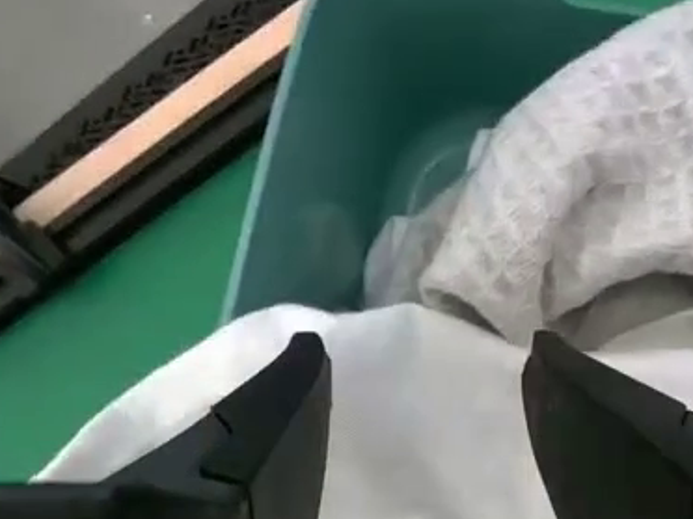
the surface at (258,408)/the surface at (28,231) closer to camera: the surface at (258,408)
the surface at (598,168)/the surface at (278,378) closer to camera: the surface at (278,378)
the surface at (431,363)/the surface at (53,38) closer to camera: the surface at (431,363)
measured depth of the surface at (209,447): 6.5 cm
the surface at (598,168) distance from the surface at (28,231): 22.7 cm
